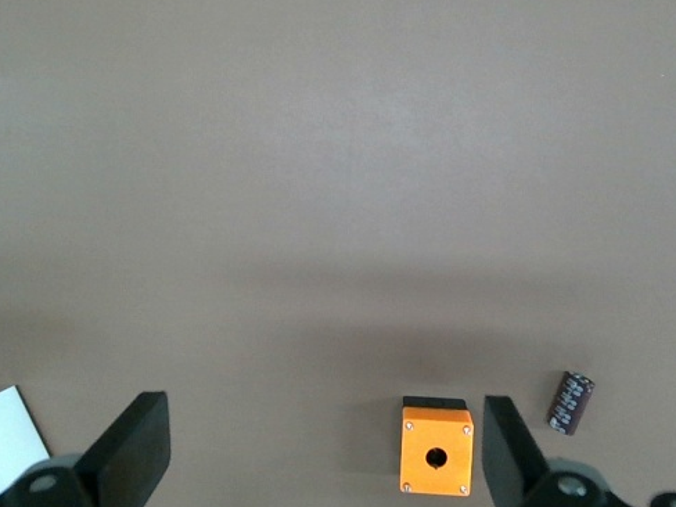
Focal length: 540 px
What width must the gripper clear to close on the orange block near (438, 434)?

Around 3 inches across.

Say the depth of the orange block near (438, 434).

Estimated at 21 inches.

